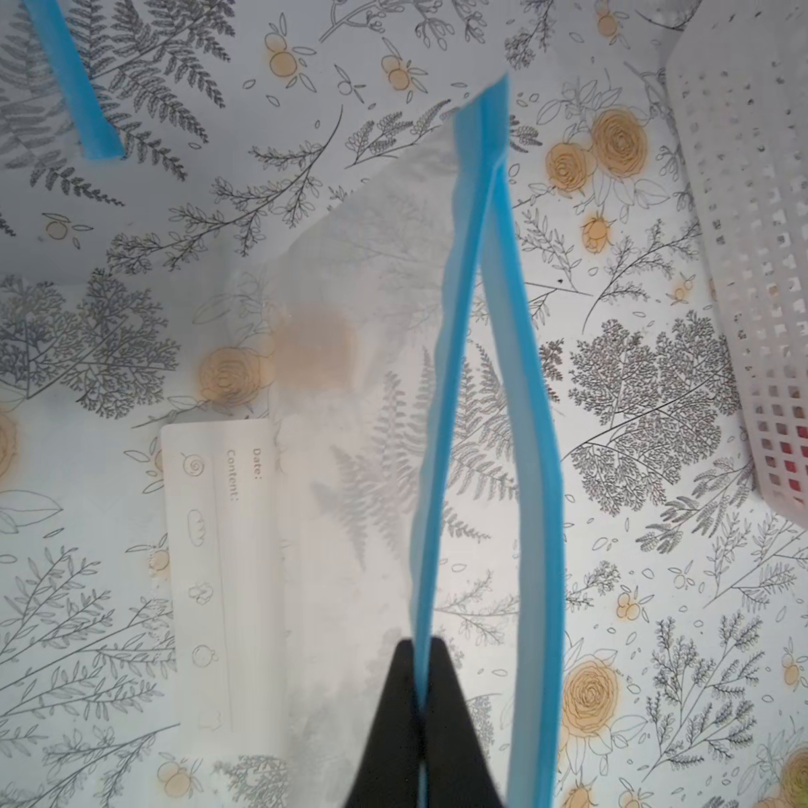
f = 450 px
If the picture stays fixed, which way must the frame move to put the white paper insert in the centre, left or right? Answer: left
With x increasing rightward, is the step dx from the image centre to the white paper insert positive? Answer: no
